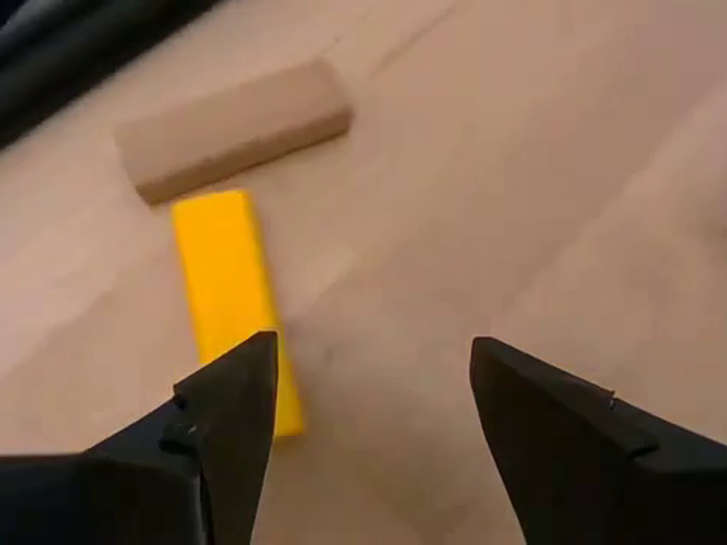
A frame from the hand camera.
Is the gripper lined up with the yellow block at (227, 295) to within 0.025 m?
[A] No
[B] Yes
[A] No
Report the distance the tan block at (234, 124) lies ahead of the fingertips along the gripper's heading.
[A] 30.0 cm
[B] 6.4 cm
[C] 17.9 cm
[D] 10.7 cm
[B] 6.4 cm
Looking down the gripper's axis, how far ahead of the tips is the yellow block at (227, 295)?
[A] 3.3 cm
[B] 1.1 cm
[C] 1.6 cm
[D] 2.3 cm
[A] 3.3 cm
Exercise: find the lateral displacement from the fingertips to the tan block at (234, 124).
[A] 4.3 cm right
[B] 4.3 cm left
[B] 4.3 cm left
